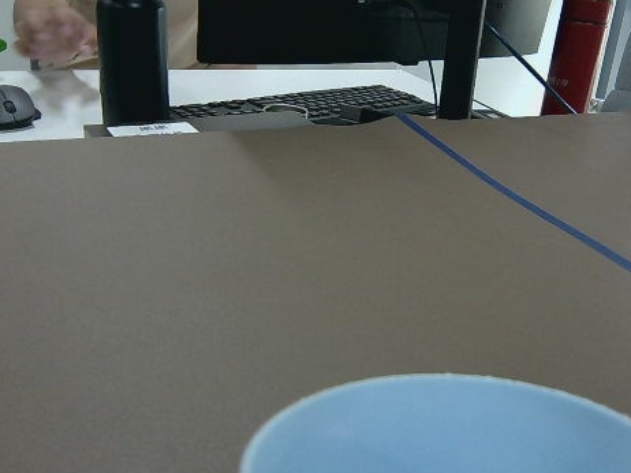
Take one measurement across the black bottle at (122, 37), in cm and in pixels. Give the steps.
Real size ≈ 6.5 cm
Edges: (99, 38), (165, 36)
Size in the image = √((165 - 99)² + (38 - 36)²) = 66 px
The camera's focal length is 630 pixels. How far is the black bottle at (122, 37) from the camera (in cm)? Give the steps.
Depth = focal length × real size / size in the image = 630 × 6.5 / 66 = 62.0 cm
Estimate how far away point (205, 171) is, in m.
0.452
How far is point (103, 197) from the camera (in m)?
0.395
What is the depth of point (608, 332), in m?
0.313
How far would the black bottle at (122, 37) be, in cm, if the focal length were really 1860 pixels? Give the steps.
Depth = focal length × real size / size in the image = 1860 × 6.5 / 66 = 183.2 cm
